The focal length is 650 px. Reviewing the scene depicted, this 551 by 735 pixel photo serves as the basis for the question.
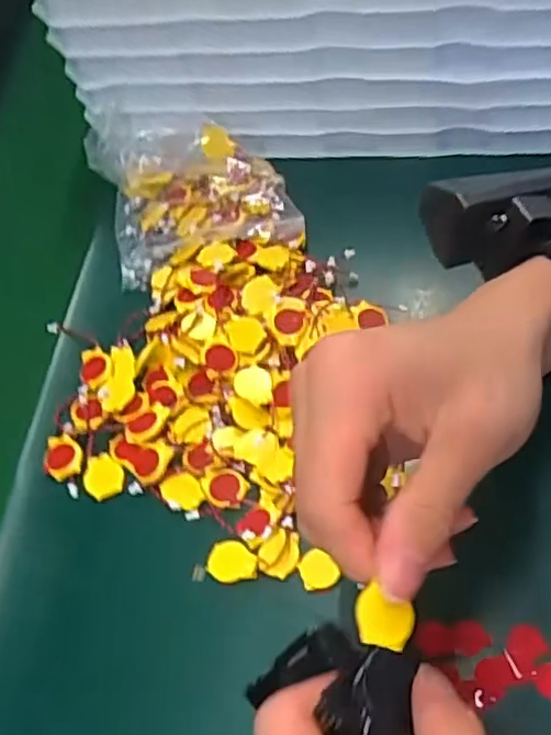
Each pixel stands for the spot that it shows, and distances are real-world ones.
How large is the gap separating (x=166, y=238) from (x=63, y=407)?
123mm

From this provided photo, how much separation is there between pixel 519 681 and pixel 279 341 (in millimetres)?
217

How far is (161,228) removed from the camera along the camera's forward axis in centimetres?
45.8

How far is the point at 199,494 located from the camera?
0.339m

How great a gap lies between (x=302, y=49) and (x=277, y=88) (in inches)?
1.16

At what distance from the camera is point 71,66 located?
483 millimetres

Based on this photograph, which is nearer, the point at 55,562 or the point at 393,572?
the point at 393,572

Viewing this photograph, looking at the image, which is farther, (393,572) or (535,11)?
(535,11)

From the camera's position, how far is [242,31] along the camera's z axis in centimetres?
43.4

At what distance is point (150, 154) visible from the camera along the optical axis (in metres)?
0.477

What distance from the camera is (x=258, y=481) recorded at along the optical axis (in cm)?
33.2

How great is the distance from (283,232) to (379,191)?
0.095m

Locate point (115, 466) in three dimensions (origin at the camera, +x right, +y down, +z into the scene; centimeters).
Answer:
(-8.1, 5.6, 36.1)

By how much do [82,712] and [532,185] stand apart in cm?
31.9

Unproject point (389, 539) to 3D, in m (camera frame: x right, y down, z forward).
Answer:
(0.035, 0.055, 0.197)

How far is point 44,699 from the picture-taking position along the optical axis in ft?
1.010

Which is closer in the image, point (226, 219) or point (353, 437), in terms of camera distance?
point (353, 437)

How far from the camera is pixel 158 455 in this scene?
35.0cm

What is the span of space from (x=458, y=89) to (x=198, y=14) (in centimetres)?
15.4

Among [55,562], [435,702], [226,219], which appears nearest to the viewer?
[435,702]

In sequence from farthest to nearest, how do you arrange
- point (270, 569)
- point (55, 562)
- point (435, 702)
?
point (55, 562)
point (270, 569)
point (435, 702)

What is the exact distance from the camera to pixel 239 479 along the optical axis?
13.36 inches

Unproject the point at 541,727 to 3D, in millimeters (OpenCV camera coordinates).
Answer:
(110, 153, 237)
